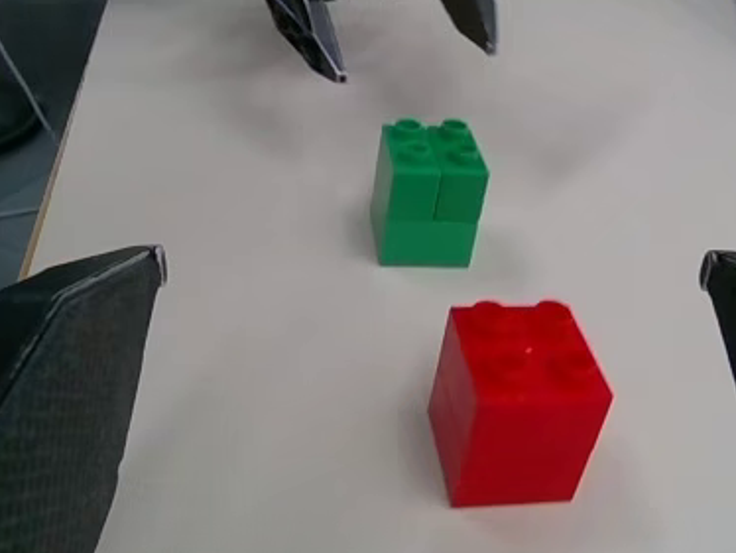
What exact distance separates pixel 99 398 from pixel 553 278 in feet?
0.677

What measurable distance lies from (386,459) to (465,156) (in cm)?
9.9

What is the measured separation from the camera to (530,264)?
27.1cm

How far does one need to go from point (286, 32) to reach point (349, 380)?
0.154m

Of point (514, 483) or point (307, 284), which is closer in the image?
point (514, 483)

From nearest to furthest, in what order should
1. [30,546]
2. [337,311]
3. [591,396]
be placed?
[30,546] < [591,396] < [337,311]

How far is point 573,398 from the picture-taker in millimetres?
172

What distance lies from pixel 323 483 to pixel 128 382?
108mm

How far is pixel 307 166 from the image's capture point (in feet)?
0.997

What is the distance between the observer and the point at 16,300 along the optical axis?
0.250ft

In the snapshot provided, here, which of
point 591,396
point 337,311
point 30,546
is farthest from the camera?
point 337,311

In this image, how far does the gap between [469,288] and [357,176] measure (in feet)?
0.240

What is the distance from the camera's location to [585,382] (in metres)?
0.175

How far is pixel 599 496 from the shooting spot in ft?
0.644

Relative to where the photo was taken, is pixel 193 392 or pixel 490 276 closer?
pixel 193 392

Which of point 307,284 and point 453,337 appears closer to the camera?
point 453,337

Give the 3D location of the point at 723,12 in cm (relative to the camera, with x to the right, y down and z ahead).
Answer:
(25.1, -18.6, 52.8)

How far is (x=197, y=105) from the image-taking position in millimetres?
333

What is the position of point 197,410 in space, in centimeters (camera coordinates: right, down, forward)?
(-4.4, 3.4, 20.4)

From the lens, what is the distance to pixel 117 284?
0.088 metres

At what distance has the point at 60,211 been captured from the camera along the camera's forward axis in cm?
26.5

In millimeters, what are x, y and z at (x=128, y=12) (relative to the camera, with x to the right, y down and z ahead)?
(-126, -139, 402)

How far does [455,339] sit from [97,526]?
11.6 centimetres
